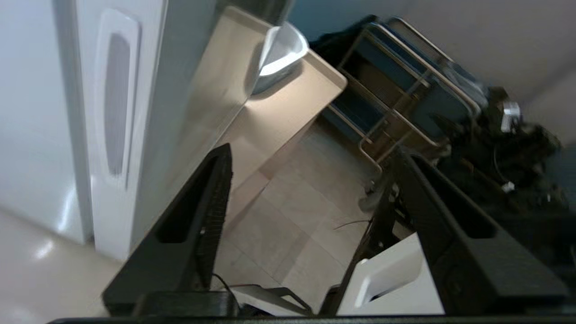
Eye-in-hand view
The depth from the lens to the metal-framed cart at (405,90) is 186 cm.
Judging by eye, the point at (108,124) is 18 cm from the camera.
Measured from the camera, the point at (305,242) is 172 cm away.
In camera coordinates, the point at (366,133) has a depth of 214 cm.
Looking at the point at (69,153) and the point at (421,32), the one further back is the point at (421,32).
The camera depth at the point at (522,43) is 180 cm.
